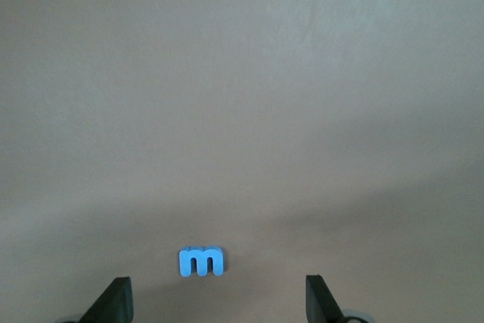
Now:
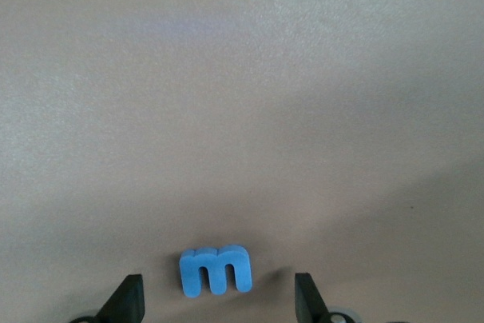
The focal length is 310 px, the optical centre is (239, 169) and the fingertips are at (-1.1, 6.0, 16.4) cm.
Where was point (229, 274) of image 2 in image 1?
[209, 264]
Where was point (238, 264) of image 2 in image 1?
[216, 258]
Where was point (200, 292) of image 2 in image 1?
[191, 273]
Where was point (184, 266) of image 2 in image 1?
[182, 255]
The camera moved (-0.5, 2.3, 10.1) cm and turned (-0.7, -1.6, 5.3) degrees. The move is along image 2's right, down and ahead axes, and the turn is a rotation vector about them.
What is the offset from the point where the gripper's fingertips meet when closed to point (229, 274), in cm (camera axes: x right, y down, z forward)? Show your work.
Match in image 1: (209, 264)
Lens distortion: small, but the point shifts too little to triangulate reliably
Depth by eye ≈ 16.9 cm
Right of the camera = (x - centre x) * depth / focal length = (229 - 239) * 16.9 / 310 = -0.5 cm
Down from the camera = (y - centre y) * depth / focal length = (274 - 169) * 16.9 / 310 = 5.7 cm
From the fingertips = (right, down, depth) - fingertips = (-0.5, 5.7, 16.9) - (-1.1, 6.0, 16.4) = (0.6, -0.3, 0.5) cm
Is that point where the fingertips would close? maybe
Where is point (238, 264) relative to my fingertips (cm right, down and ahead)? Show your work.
Match in image 1: (216, 258)
Lens distortion: small, but the point shifts too little to triangulate reliably
Depth by eye ≈ 16.0 cm
Right of the camera = (x - centre x) * depth / focal length = (238 - 239) * 16.0 / 310 = -0.1 cm
Down from the camera = (y - centre y) * depth / focal length = (264 - 169) * 16.0 / 310 = 4.9 cm
From the fingertips = (right, down, depth) - fingertips = (-0.1, 4.9, 16.0) - (-1.1, 6.0, 16.4) = (1.0, -1.1, -0.4) cm
Is that point where the fingertips would close? maybe
